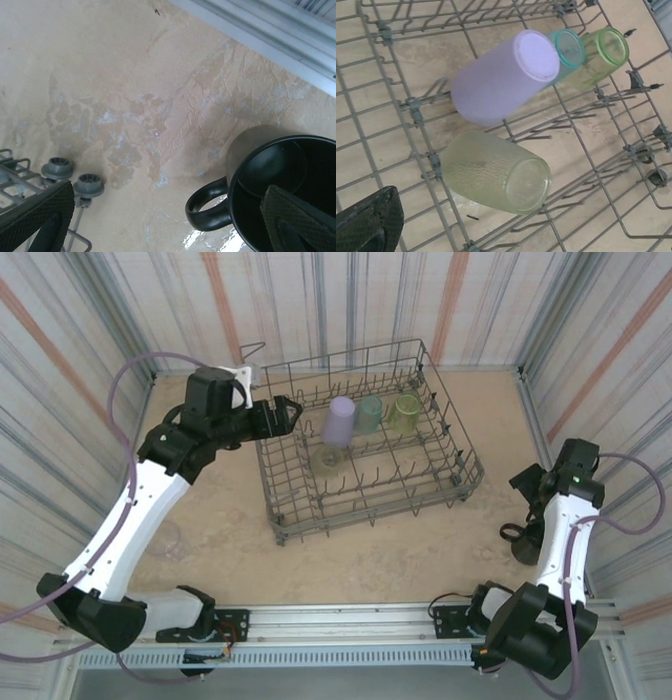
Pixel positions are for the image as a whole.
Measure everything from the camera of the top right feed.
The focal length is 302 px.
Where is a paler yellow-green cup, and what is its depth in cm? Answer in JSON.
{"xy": [493, 173], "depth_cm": 28.7}
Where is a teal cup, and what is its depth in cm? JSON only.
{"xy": [569, 49], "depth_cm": 39.2}
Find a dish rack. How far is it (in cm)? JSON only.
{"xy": [413, 111], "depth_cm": 38.4}
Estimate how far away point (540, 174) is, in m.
0.302
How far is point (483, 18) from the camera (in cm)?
51.4
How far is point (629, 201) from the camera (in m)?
0.520
